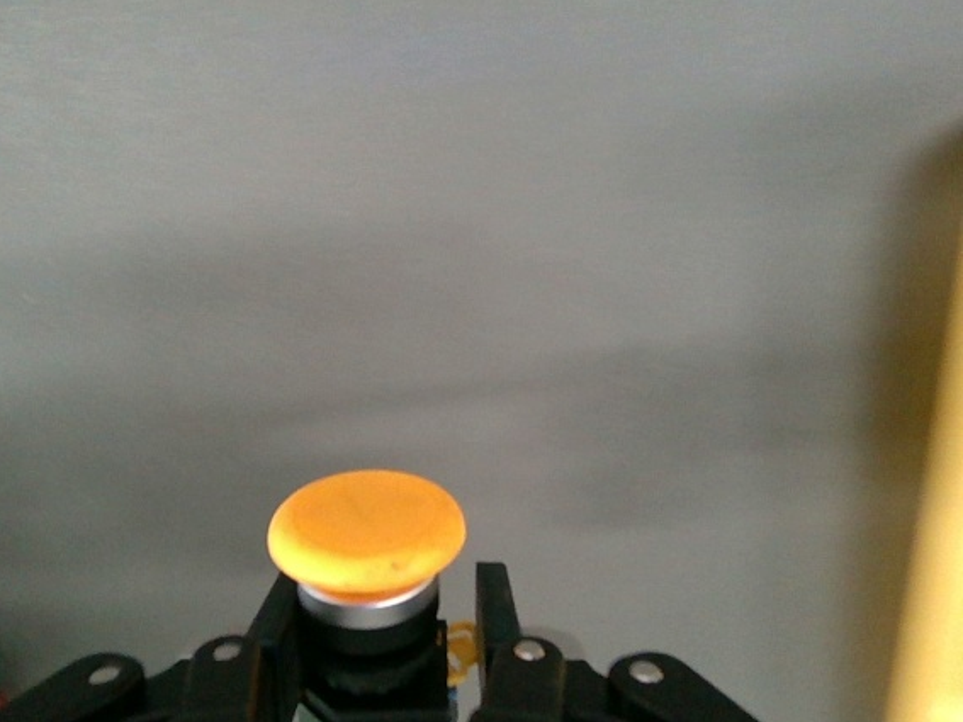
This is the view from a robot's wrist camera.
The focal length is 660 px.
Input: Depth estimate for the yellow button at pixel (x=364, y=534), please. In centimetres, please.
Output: Around 12.5 centimetres.
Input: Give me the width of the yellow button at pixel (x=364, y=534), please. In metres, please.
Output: Around 0.038 metres.
